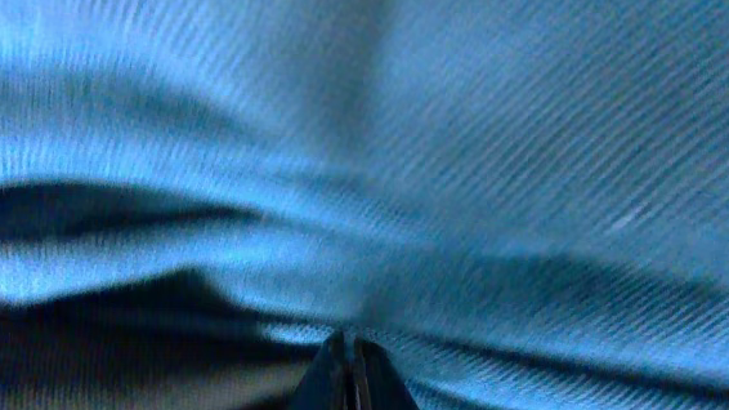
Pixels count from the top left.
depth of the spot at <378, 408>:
6 centimetres
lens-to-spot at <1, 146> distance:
10 centimetres
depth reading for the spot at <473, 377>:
10 centimetres
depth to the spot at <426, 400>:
10 centimetres
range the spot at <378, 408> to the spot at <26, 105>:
10 centimetres
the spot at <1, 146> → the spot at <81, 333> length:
5 centimetres
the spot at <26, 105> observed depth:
9 centimetres
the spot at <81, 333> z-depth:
11 centimetres
